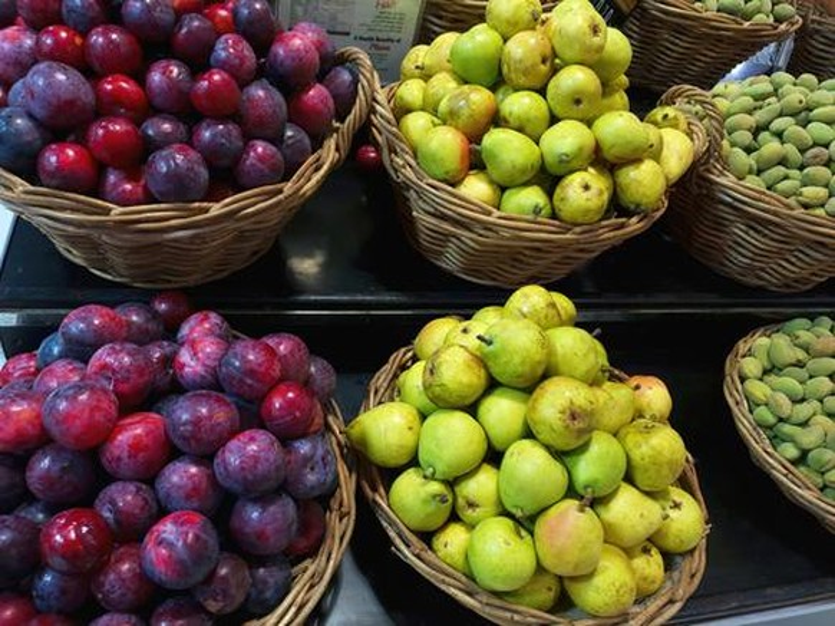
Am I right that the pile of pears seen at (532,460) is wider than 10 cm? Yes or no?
yes
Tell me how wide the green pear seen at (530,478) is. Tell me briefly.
I'd say 6.1 cm.
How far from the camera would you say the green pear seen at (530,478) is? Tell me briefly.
Around 103.1 cm.
